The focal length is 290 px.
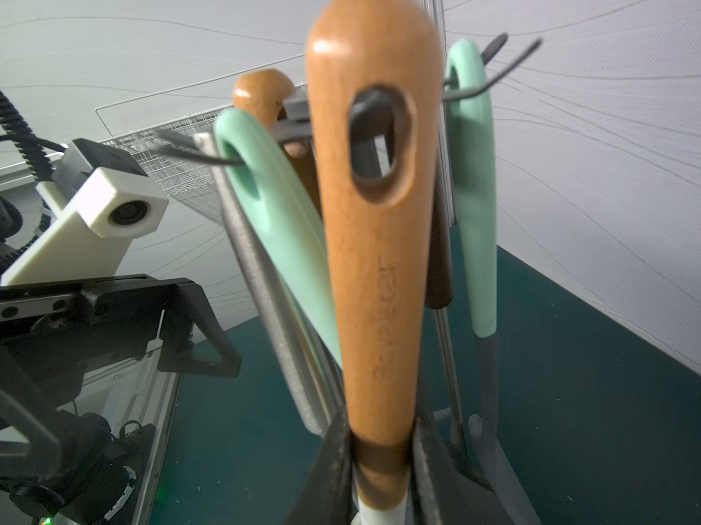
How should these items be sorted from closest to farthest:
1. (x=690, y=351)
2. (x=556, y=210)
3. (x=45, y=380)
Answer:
(x=45, y=380)
(x=690, y=351)
(x=556, y=210)

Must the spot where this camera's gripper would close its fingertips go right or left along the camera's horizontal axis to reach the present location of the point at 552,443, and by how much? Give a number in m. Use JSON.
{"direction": "right", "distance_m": 0.238}

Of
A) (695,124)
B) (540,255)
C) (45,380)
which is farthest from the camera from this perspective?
(540,255)

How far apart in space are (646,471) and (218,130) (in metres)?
0.483

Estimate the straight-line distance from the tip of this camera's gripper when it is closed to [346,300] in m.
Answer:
0.058

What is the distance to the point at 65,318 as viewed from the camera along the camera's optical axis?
185 mm

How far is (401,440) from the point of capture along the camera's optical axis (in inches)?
2.92

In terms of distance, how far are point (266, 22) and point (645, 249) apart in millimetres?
687

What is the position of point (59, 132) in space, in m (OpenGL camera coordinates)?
(-0.469, 0.197, -0.522)

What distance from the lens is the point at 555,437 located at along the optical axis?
349 millimetres

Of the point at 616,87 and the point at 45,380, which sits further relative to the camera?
the point at 616,87

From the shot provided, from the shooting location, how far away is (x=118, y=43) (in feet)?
1.627

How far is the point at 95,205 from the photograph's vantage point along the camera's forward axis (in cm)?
16.9

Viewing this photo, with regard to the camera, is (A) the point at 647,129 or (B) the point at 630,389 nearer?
(A) the point at 647,129

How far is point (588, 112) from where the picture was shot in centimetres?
37.4

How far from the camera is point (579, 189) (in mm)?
428

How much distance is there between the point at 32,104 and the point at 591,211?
2.896 ft

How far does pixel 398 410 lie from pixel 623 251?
512 mm

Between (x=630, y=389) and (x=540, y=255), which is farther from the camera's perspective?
(x=540, y=255)

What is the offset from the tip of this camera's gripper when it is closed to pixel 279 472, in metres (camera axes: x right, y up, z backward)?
(-0.105, -0.220, -0.327)

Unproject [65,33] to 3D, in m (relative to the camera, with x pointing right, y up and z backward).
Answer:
(-0.425, 0.322, -0.479)

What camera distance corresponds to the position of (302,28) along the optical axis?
54.5 cm

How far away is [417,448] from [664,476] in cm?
42.5

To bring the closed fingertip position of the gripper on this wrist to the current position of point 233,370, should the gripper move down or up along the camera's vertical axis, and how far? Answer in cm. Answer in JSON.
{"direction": "down", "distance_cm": 2.8}

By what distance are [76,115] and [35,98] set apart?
49mm

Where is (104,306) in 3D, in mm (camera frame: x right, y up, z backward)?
(-149, -25, -196)

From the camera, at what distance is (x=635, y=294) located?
1.317 feet
